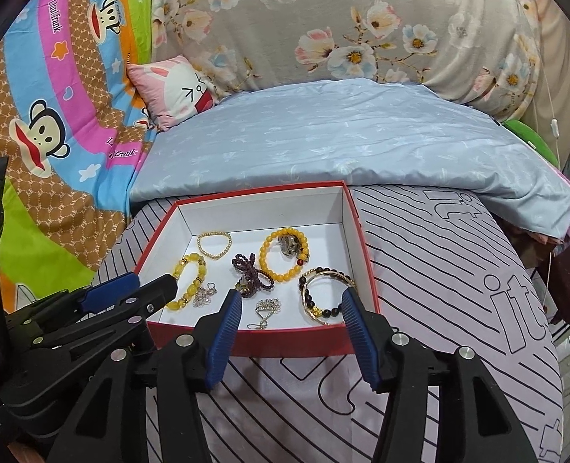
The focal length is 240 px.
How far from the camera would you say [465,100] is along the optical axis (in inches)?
29.08

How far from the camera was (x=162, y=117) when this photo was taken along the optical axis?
758mm

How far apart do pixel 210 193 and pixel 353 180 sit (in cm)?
25.4

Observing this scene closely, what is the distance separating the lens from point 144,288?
0.415ft

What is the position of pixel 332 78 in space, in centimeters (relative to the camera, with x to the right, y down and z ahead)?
(21.5, -71.1, 91.1)

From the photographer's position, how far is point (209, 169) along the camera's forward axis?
428 mm

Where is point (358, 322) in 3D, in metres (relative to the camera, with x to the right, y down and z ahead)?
(0.029, 0.037, 0.087)

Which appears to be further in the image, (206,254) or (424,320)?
(206,254)

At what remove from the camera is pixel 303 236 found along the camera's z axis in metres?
0.28

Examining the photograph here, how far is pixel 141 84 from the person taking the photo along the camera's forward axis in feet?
2.20

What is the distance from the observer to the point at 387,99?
71.6cm

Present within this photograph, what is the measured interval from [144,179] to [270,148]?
293mm

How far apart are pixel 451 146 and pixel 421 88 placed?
66.0cm

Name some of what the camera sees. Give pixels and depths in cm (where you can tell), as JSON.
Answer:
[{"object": "yellow chunky bracelet", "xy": [189, 281]}, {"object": "gold bead bracelet", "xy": [214, 245]}, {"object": "watch", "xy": [285, 258], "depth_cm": 28.3}]

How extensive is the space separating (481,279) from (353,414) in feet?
0.68

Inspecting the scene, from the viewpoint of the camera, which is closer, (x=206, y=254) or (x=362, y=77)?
(x=206, y=254)

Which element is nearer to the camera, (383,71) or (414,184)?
(414,184)

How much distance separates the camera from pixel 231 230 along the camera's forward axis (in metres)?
0.33
